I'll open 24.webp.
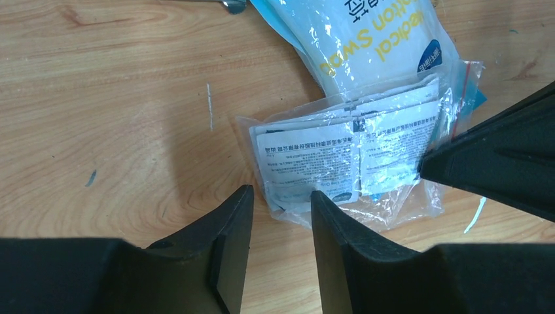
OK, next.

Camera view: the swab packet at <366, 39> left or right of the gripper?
Right.
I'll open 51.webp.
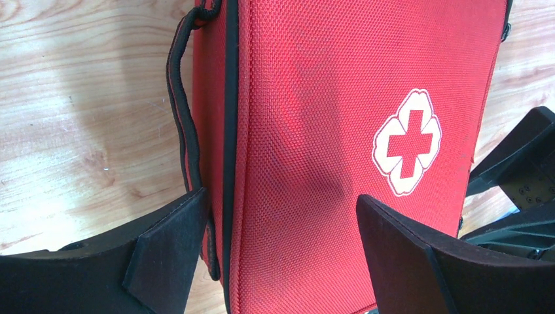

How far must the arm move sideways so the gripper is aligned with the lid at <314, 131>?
Right 1.6 cm.
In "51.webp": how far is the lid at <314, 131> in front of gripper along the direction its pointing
1.5 cm.
